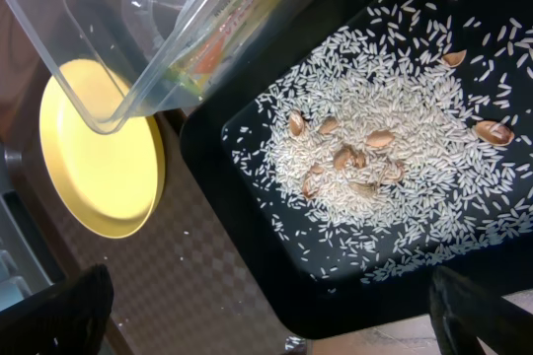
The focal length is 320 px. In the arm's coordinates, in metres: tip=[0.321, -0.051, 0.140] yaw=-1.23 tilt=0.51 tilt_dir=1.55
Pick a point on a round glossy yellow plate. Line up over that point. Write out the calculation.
Round glossy yellow plate: at (107, 168)
Going straight down, the gripper lands at: (364, 179)
Offset right in the image: about -0.275 m
Offset up in the image: about -0.024 m, ignoring height (the point only appears above the landing spot because of the viewpoint)
Image right, in the arm's axes = (cos(yaw), sin(yaw)) = (cos(-1.23), sin(-1.23)) = (0.334, -0.942)
Image up, in the arm's axes = (-sin(yaw), cos(yaw)) = (0.942, 0.334)
Move = offset right * image right + offset up * image up = -0.275 * (0.334, -0.942) + (-0.024) * (0.942, 0.334) = (-0.114, 0.251) m
Goal = tip + move = (0.321, -0.051) + (-0.114, 0.251) = (0.207, 0.200) m
Length of the move = sqrt((-0.114)^2 + 0.251^2) = 0.276 m
Lined up to begin with (within 0.02 m)? 0.276 >= 0.02, so no
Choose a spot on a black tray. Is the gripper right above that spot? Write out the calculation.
Black tray: at (532, 261)
Going straight down, the gripper lands at: (364, 179)
Offset right in the image: about 0.096 m
Offset up in the image: about -0.032 m
Image right, in the arm's axes = (cos(yaw), sin(yaw)) = (cos(-1.23), sin(-1.23)) = (0.334, -0.942)
Image up, in the arm's axes = (-sin(yaw), cos(yaw)) = (0.942, 0.334)
Move = offset right * image right + offset up * image up = 0.096 * (0.334, -0.942) + (-0.032) * (0.942, 0.334) = (0.002, -0.101) m
Goal = tip + move = (0.321, -0.051) + (0.002, -0.101) = (0.323, -0.152) m
Length of the move = sqrt(0.002^2 + (-0.101)^2) = 0.101 m
Lined up (within 0.02 m)? 0.101 >= 0.02, so no
